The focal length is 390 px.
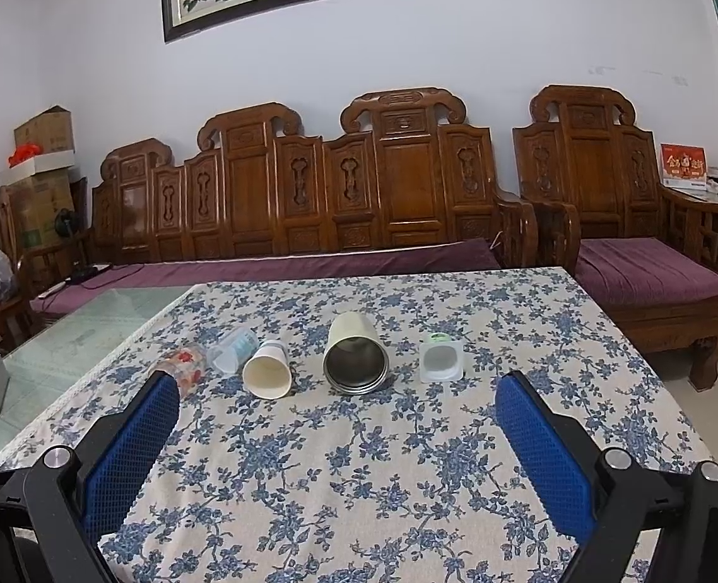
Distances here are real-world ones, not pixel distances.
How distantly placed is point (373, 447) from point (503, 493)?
163 mm

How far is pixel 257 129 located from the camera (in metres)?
1.58

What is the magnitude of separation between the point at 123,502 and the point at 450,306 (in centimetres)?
73.6

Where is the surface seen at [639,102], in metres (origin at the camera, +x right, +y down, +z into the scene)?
(1.285, -0.815, 1.255)

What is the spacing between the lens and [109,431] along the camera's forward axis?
0.251 feet

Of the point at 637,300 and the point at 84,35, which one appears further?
the point at 84,35

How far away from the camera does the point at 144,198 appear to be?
1765 mm

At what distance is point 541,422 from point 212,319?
0.82m

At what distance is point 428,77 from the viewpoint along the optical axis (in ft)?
4.70

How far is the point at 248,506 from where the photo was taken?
0.36 m

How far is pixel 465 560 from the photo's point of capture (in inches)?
10.98

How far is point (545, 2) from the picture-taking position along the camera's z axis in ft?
3.92

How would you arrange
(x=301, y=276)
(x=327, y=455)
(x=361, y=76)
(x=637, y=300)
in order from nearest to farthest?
(x=327, y=455)
(x=637, y=300)
(x=301, y=276)
(x=361, y=76)

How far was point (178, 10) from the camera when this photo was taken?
4.647ft

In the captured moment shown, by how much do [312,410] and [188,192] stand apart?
1.56 meters

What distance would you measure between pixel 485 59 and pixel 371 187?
0.75 m

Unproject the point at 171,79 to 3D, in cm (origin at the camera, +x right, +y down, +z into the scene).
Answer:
(-94.3, -106.8, 158.6)

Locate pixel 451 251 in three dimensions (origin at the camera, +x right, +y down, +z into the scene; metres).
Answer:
(0.347, -0.147, 1.424)

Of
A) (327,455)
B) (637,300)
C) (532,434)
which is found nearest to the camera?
(532,434)

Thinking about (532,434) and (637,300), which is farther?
(637,300)

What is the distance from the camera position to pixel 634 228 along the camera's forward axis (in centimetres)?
133.7

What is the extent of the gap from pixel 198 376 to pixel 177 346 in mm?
156
